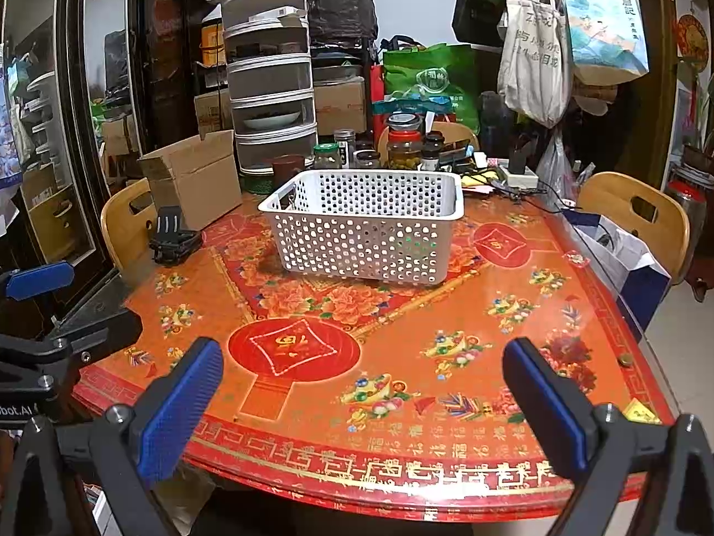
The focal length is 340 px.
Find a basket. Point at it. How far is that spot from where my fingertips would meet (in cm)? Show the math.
Where the fingertips would meet: pixel (365, 334), depth ≈ 12.9 cm
Basket: pixel (355, 224), depth ≈ 47.2 cm
Forward = object depth − fingertip depth = 47.2 − 12.9 = 34.3 cm
Right of the fingertips ≈ -1.0 cm
Down from the fingertips ≈ -6.0 cm
Distance = √(forward² + right² + down²) = √(34.3² + (-1.0)² + (-6.0)²) = 34.8 cm
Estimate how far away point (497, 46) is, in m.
1.050
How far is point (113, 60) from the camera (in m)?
1.273
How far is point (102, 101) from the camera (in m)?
1.411
